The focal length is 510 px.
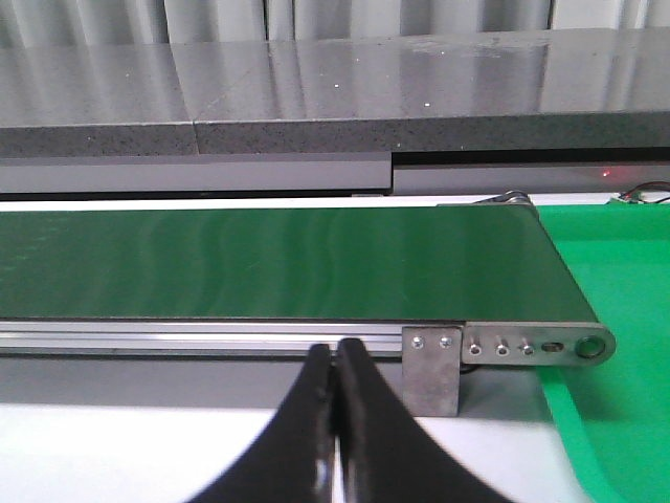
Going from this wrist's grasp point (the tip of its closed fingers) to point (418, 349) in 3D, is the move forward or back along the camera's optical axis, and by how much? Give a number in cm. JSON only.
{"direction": "forward", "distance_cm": 18.0}

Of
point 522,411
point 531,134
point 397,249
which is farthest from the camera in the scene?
point 531,134

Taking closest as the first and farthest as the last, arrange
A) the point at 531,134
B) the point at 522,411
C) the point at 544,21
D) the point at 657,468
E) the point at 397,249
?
the point at 657,468 → the point at 522,411 → the point at 397,249 → the point at 531,134 → the point at 544,21

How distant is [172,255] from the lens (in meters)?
0.369

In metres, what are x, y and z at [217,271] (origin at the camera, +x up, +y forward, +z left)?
(-0.022, 0.347, 0.077)

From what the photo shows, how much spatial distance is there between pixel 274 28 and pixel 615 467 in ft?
3.542

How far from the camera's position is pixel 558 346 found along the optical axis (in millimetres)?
288

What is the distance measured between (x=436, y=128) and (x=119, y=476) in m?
0.429

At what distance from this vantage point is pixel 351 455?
0.078m

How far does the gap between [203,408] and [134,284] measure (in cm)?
9.2

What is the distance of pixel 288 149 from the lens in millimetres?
578

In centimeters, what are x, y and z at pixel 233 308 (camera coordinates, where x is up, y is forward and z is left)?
(-4.2, 31.0, 5.9)

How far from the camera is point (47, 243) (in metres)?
0.393

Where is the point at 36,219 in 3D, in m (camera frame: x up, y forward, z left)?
(0.016, 0.431, 0.245)

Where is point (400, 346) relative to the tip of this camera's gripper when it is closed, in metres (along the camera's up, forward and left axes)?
(-0.030, 0.183, -0.037)

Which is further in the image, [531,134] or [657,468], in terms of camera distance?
[531,134]

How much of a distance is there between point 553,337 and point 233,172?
1.397ft

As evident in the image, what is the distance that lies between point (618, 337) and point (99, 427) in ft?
1.166

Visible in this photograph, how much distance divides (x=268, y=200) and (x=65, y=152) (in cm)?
24.0

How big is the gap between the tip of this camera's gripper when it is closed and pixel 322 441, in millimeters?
42

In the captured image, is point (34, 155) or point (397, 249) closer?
point (397, 249)

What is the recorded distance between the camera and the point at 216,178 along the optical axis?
2.024 ft

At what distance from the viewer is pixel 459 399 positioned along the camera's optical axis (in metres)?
0.313

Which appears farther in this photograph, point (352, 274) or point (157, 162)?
point (157, 162)

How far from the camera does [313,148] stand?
0.575 metres

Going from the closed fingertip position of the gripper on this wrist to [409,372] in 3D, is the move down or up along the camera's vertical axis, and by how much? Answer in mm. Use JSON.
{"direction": "down", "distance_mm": 47}

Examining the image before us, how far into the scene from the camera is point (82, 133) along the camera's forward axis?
23.25 inches
